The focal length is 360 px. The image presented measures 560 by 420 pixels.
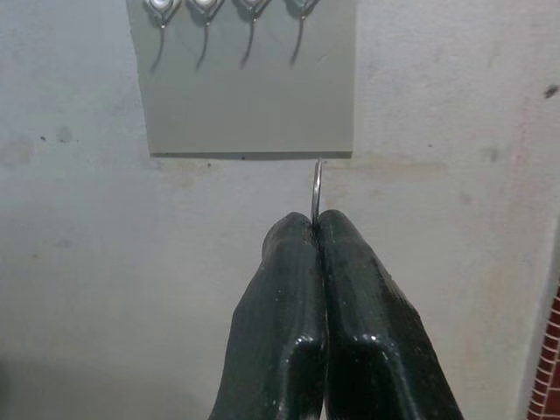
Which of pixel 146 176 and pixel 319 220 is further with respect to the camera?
pixel 146 176

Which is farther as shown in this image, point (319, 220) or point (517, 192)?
point (517, 192)

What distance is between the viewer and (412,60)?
0.423 metres

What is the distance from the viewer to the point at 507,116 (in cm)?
42.8

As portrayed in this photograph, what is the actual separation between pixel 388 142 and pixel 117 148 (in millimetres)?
386

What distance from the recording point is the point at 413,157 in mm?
459

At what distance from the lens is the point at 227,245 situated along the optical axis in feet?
1.795

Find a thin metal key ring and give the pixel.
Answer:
(316,188)

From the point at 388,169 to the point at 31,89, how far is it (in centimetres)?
52.3

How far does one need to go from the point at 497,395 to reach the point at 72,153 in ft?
2.493

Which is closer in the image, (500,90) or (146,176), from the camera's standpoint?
(500,90)

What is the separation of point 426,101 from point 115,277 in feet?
1.818

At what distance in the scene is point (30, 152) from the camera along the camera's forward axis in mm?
553

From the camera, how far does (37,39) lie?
49.1cm

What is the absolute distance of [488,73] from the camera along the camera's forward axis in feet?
1.367

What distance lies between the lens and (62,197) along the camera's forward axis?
571mm

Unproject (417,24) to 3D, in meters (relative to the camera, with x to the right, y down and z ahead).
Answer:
(0.160, -0.212, 0.411)

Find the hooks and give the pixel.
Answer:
(206, 3)

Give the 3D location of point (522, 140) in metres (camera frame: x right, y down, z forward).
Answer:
(0.298, -0.081, 0.434)
